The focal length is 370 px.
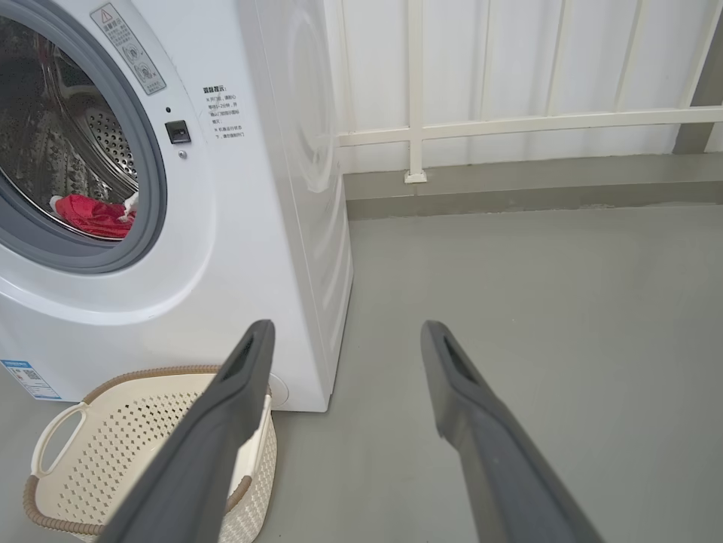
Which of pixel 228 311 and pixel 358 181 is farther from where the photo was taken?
pixel 358 181

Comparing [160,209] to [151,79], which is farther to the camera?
[160,209]

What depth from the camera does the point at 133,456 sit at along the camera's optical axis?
0.550m

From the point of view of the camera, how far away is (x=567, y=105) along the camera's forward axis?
1.123 meters

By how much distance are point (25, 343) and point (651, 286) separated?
1.175 m

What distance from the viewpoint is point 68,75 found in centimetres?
57.7

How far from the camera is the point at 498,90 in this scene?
1105mm

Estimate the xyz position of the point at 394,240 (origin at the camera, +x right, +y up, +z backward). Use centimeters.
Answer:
(9.1, 8.7, -106.3)

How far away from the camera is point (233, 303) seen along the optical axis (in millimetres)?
462

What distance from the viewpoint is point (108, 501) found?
0.492m

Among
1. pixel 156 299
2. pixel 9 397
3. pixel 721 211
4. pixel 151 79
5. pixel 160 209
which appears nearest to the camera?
pixel 151 79

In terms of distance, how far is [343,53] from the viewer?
3.440 feet

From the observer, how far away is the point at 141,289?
48.5 cm

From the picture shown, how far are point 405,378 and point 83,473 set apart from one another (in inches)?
19.74

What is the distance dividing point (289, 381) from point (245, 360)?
1.618 ft

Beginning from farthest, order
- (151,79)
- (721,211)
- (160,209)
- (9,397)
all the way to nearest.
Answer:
(721,211), (9,397), (160,209), (151,79)

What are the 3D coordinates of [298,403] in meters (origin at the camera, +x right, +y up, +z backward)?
(-0.100, -0.209, -0.571)

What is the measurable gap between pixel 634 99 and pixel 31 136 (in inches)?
57.77

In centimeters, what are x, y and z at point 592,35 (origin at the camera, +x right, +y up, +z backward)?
(62.6, 64.2, -101.7)

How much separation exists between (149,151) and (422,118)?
2.896ft

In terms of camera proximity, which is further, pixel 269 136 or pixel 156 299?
pixel 156 299

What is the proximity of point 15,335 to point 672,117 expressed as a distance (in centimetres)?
163.2

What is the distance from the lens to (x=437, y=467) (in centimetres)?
51.6
